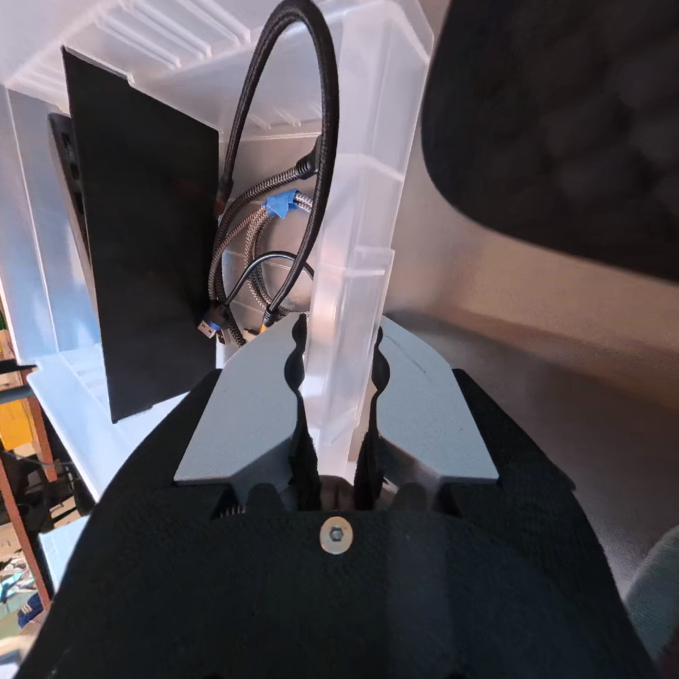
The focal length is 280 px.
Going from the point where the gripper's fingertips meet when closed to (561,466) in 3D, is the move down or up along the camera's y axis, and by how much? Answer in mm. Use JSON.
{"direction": "down", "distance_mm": 59}

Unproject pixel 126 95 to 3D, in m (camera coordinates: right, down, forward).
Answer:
(-0.105, -0.120, 0.140)

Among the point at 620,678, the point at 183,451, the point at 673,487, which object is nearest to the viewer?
the point at 620,678

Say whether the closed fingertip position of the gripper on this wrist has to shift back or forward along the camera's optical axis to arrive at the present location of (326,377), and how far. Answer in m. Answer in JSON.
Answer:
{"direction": "back", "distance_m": 0.030}

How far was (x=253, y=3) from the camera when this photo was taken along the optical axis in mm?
85

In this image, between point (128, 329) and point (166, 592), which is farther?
point (128, 329)

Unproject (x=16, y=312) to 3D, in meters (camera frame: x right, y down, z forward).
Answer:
(-0.272, -0.022, 0.240)

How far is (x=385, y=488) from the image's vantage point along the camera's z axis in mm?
160

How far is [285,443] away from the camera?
6.9cm

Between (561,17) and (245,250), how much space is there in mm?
160

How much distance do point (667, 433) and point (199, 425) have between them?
14.2 cm

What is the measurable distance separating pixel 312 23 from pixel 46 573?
2.894m

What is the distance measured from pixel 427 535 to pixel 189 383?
0.216 m

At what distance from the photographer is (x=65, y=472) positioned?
1.739m

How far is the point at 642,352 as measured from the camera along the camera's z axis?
9.0cm

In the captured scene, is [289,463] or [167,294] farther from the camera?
[167,294]

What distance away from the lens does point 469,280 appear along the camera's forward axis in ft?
0.384

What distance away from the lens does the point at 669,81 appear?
0.066 meters

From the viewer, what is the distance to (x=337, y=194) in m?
0.093

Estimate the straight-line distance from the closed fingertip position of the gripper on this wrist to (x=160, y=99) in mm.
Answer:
157

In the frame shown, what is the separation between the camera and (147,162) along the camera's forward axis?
15.5 centimetres

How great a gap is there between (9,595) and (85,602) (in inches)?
129.95

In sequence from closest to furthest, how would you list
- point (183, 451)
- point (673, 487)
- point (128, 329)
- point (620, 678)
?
point (620, 678), point (183, 451), point (673, 487), point (128, 329)

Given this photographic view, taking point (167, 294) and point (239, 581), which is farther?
point (167, 294)

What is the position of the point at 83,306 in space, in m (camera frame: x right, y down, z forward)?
(-0.245, -0.032, 0.273)

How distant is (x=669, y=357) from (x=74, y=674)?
5.86 inches

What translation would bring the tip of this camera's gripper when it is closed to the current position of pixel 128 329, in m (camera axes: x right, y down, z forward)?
(-0.128, 0.003, 0.030)
